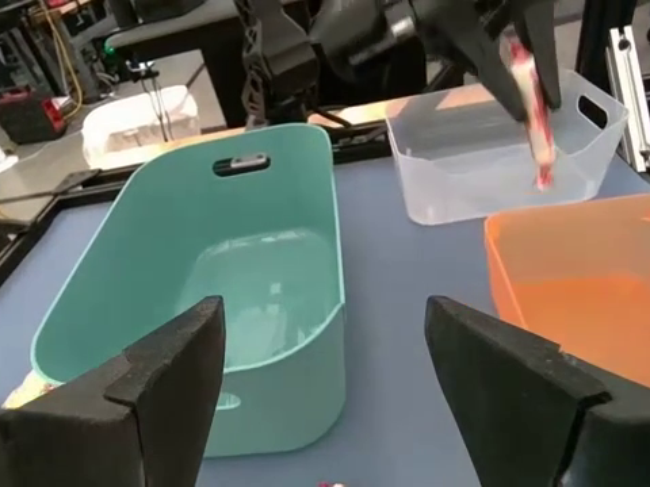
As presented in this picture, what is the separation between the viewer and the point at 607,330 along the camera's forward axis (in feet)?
1.053

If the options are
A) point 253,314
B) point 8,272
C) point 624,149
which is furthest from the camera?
point 8,272

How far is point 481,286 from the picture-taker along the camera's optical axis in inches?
14.96

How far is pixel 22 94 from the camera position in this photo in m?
3.660

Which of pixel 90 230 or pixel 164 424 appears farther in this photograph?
pixel 90 230

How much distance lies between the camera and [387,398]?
0.312 meters

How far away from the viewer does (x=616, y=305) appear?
0.336 metres

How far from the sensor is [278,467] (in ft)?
0.933

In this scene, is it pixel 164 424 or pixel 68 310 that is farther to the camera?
pixel 68 310

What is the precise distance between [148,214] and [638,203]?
39.6 cm

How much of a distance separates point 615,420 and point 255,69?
0.511m

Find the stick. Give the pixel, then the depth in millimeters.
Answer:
(532,103), 249 millimeters

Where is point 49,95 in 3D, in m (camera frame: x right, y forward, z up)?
(-2.712, 4.077, 1.463)

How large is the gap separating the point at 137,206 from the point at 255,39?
242 millimetres

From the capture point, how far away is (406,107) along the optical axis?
0.522m

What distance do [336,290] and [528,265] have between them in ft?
0.516

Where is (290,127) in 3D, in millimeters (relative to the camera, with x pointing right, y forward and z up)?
(-33, 412, 109)

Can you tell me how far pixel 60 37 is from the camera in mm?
4163
